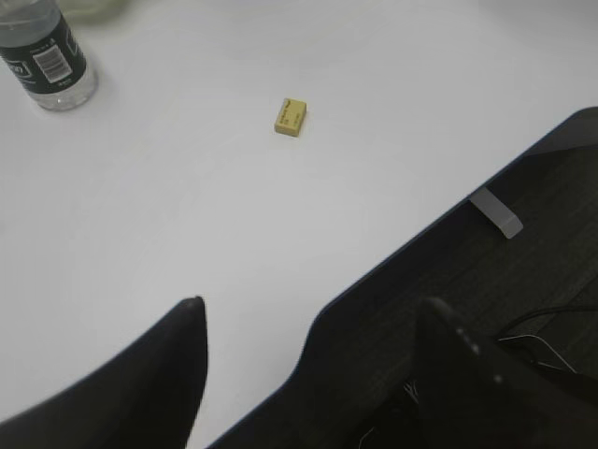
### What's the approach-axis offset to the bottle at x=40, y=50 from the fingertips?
That'd be 10.4 in.

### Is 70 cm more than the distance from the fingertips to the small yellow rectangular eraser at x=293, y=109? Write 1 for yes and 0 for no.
1

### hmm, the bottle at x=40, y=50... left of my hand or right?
Left.

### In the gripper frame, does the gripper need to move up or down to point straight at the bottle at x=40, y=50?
It's up in the gripper's frame.

